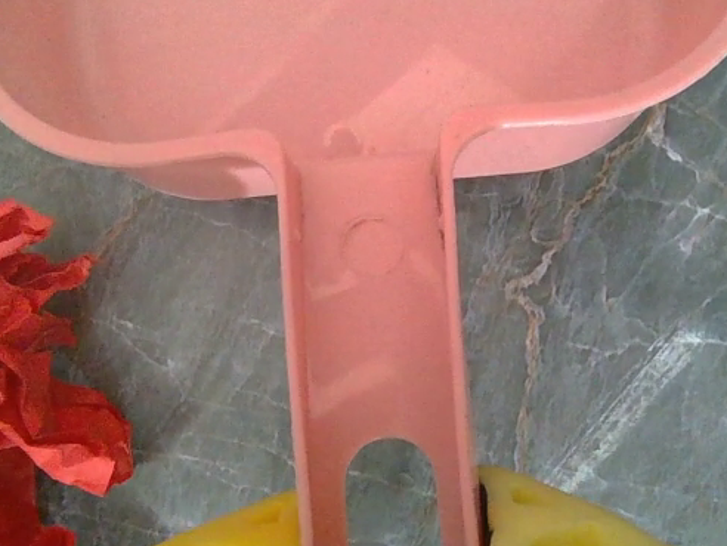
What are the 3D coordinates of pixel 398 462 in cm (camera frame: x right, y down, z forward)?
(0.8, 4.3, 13.0)

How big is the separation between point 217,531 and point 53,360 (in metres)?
0.08

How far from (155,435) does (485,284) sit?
3.23 inches

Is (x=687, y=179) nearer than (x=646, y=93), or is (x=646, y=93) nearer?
(x=646, y=93)

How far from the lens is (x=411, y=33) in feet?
0.41

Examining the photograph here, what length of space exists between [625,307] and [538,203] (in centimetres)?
3.1

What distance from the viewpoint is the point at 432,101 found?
0.403 ft

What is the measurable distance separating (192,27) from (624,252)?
0.11 metres

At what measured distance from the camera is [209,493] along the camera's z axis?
131 mm

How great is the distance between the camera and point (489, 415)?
0.13 metres

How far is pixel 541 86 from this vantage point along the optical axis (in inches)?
4.74

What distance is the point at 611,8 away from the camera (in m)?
0.12

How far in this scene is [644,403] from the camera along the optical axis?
0.13m

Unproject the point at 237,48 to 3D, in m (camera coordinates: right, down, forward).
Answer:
(-0.027, -0.048, 0.127)

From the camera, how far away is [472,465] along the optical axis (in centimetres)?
7.9

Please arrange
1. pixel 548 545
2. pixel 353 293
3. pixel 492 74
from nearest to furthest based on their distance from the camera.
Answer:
pixel 548 545
pixel 353 293
pixel 492 74

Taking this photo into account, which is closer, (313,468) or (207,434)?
(313,468)
